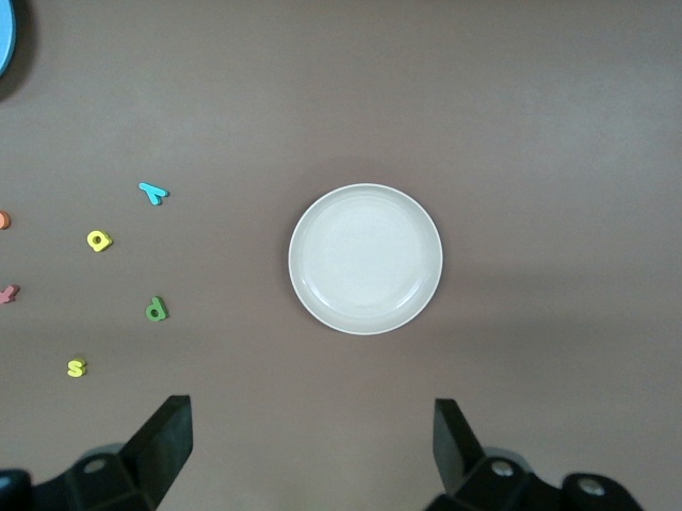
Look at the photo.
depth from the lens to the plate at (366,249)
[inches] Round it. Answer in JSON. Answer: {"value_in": 22}
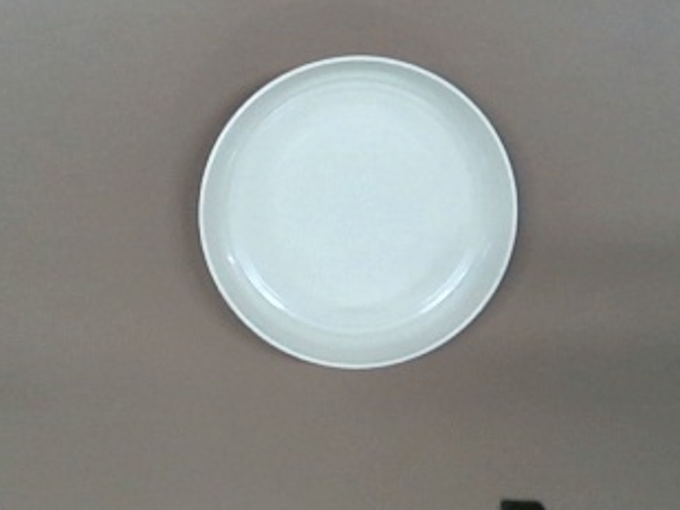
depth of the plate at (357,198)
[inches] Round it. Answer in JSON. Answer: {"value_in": 22}
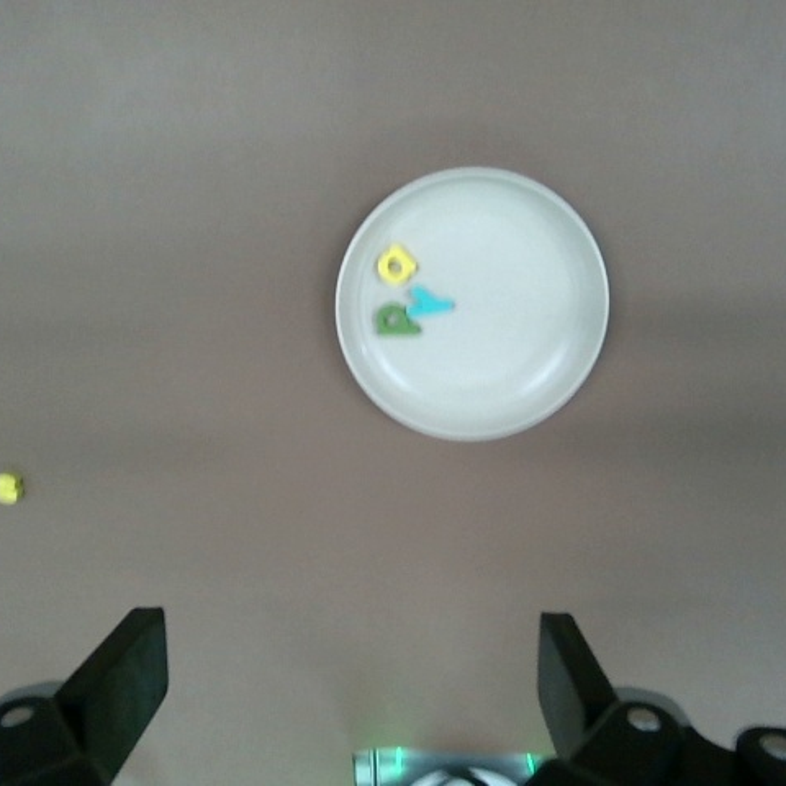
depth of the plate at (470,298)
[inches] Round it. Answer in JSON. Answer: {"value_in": 19}
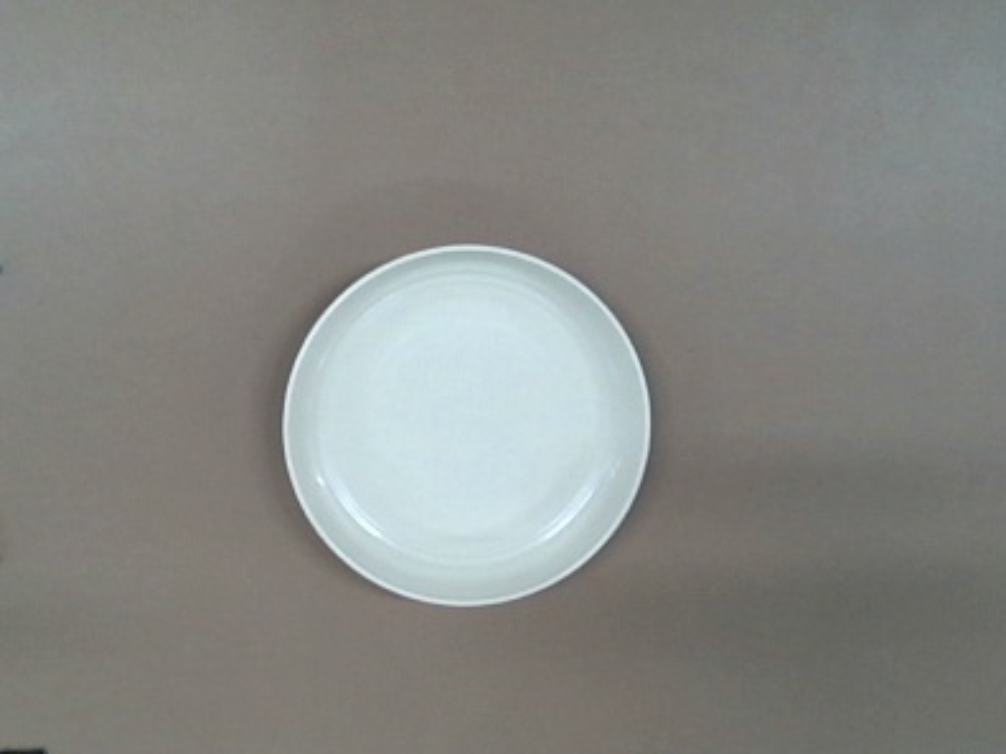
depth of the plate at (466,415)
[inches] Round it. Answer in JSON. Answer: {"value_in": 22}
